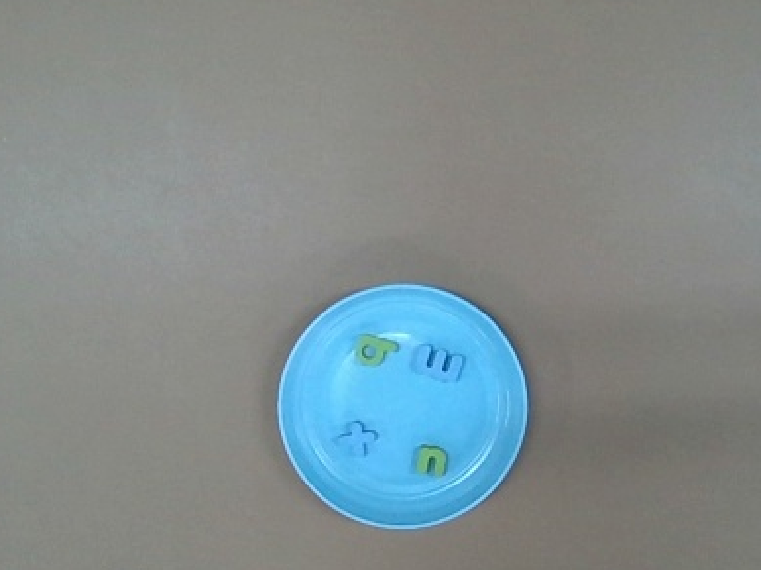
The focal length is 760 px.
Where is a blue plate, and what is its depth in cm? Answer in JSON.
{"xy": [404, 396], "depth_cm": 62.9}
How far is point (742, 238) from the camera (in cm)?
62.9
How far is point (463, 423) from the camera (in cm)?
63.3
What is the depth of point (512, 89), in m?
0.61
